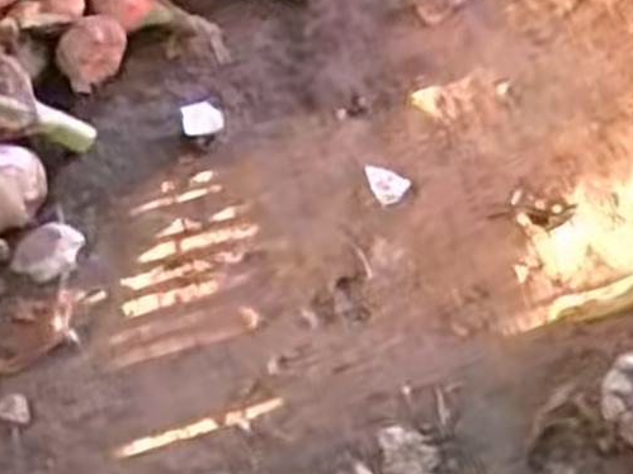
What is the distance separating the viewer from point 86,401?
20.96 inches

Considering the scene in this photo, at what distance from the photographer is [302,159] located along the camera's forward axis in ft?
2.061

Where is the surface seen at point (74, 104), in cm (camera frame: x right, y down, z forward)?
(-15.8, -8.7, 64.8)

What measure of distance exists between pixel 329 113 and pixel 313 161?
0.143 ft

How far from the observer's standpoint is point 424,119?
65.7cm

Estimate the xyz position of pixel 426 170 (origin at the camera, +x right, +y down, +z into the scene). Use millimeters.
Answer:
(69, -42, 631)

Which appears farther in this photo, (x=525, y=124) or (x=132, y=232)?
(x=525, y=124)

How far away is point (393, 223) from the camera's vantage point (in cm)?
60.6

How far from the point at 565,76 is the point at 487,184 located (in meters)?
0.109

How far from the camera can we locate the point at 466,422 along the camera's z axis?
21.00 inches

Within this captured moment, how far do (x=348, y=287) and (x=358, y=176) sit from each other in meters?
0.077

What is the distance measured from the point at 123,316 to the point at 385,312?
147 millimetres

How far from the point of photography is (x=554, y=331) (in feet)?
1.851

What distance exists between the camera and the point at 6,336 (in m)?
0.553

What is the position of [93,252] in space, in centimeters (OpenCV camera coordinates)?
(-13.0, 0.9, 58.1)

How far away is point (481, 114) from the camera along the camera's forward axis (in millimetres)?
661

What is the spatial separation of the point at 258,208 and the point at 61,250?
118 millimetres

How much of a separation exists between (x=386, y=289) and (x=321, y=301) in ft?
0.126

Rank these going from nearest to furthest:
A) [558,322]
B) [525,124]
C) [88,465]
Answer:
[88,465] < [558,322] < [525,124]

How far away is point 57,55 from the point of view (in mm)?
633

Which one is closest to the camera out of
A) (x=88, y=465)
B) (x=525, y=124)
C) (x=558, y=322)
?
(x=88, y=465)

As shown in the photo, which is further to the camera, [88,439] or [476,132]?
[476,132]

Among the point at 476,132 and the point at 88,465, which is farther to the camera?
the point at 476,132
